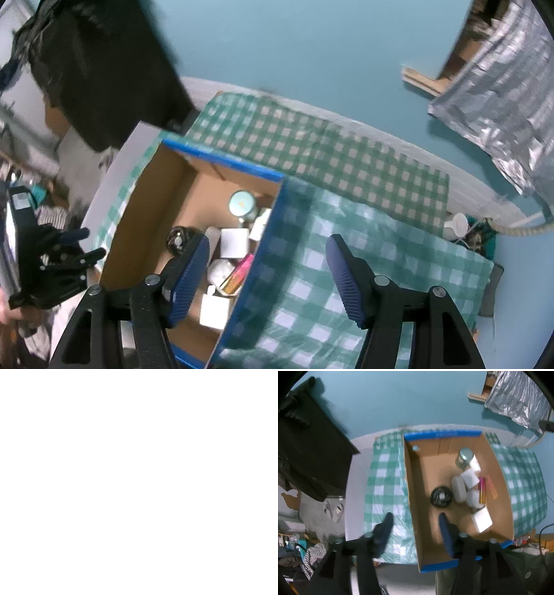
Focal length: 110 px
Between the white bottle at pixel (475, 464) and the black round disc at pixel (441, 496), how far is it in meters? Answer in JSON.

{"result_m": 0.152}

depth from camera for the green tin at pixel (464, 458)
I need it in meters. Answer in JSON.

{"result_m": 0.259}

Is the spot at pixel (385, 422) farther from the camera than the pink tube at pixel (482, 490), or is it the other way around? Answer in JSON.

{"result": "spot at pixel (385, 422)"}

Verify: the white cube at pixel (481, 520) has smaller depth from the camera than the white bottle at pixel (475, 464). Answer in JSON.

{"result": true}

between the spot at pixel (362, 435) and the white oval case at pixel (458, 490) which is further from camera
Answer in JSON.

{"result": "spot at pixel (362, 435)"}

how far away is the spot at pixel (476, 439) from the camera in this shot
I need it in meters. Answer in JSON.

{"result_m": 0.259}

